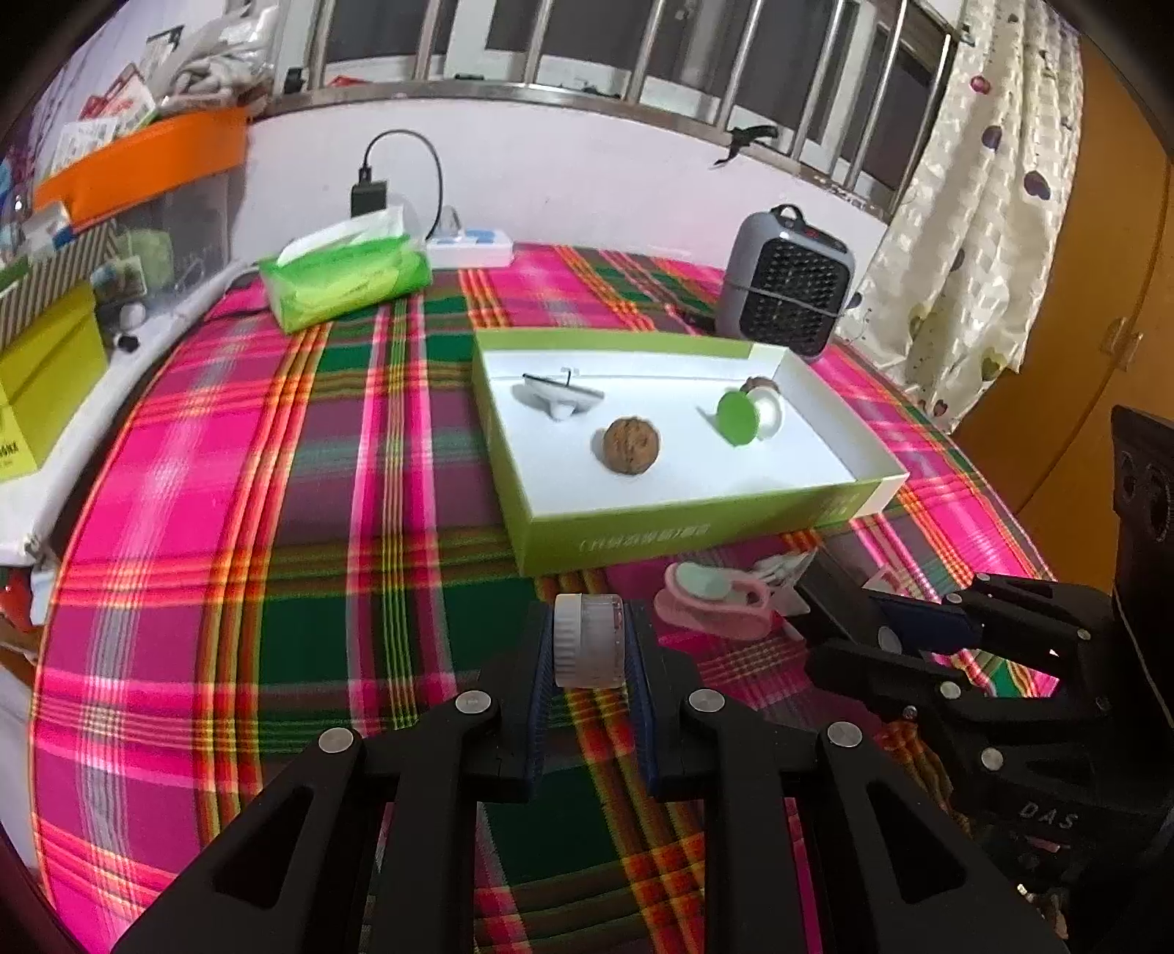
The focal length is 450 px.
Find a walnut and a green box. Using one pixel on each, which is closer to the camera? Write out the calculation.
Walnut: at (632, 445), depth ≈ 21.3 cm
Green box: at (698, 530), depth ≈ 18.9 cm
Depths: 18.9 < 21.3
Answer: green box
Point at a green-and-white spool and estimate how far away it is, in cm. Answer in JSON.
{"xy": [742, 415], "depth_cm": 25.2}
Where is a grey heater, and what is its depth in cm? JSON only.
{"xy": [789, 283], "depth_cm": 32.3}
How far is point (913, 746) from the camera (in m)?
0.14
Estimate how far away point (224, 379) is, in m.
0.22
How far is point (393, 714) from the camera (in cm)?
12.9
